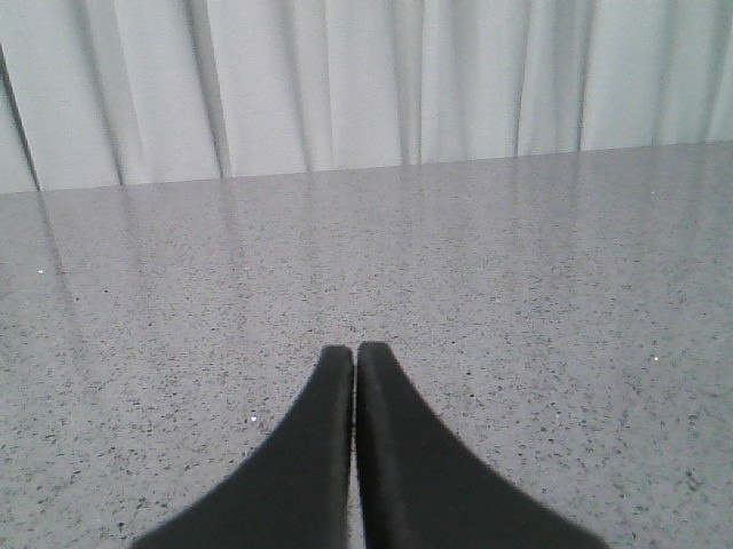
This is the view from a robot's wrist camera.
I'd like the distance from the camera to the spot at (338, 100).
That's 72.3 cm.

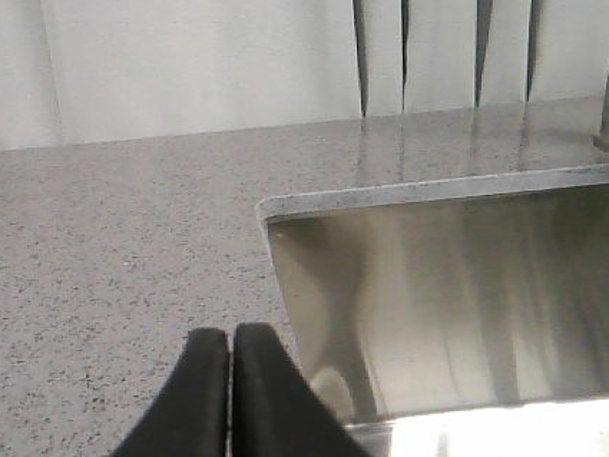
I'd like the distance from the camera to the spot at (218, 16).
That's 60.7 cm.

